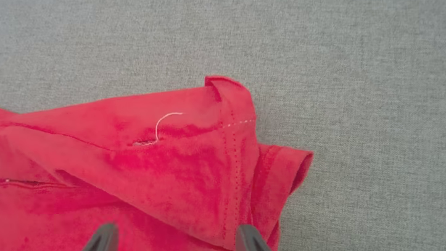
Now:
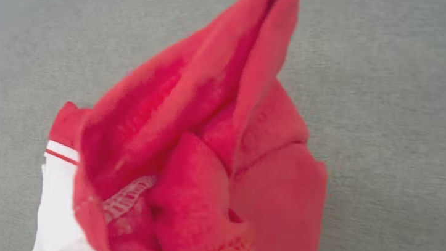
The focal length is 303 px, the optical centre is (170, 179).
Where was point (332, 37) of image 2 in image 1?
out of view
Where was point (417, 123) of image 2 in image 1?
[269, 68]
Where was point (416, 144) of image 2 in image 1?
[269, 85]
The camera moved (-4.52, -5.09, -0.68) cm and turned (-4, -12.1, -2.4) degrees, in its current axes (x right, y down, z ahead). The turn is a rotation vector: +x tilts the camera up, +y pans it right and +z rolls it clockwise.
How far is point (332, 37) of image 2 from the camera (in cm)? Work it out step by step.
In image 1: out of view, so can't triangulate
Depth by eye ≈ 22.3 cm
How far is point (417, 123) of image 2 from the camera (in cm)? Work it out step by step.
In image 1: (269, 68)
Lens distortion: too large to triangulate
Depth by eye ≈ 18.9 cm
